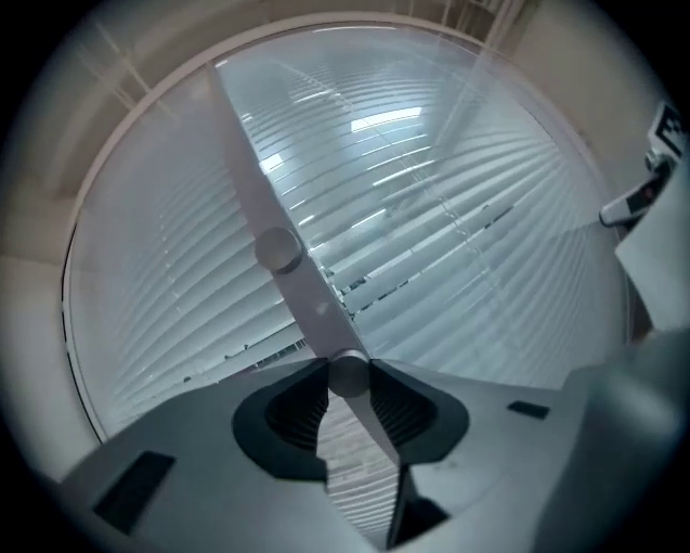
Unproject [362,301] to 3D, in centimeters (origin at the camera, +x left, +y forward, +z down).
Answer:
(-1.4, 13.0, 2.1)

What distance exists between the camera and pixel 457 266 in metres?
0.137

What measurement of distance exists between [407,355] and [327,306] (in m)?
0.080

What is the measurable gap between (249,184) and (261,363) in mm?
148

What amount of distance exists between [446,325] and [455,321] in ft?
0.033

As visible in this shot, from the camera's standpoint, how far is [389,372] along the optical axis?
7.6 cm

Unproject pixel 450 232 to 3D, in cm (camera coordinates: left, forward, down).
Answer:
(-10.3, 14.1, -4.3)

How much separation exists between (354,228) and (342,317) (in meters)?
0.075

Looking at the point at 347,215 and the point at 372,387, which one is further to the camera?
the point at 347,215

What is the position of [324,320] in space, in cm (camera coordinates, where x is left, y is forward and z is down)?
(1.4, 10.8, 3.0)

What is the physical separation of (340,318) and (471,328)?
0.124 meters

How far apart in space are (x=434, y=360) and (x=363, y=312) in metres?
0.078

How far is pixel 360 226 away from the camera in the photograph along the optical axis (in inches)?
5.45

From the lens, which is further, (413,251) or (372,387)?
(413,251)

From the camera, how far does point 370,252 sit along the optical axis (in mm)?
136

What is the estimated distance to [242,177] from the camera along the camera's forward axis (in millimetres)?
117

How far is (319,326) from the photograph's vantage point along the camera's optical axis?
10.5 cm

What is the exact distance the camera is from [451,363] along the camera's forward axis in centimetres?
12.2

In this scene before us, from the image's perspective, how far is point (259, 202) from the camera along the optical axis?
0.114 meters

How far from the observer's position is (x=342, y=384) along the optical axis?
9.7 cm
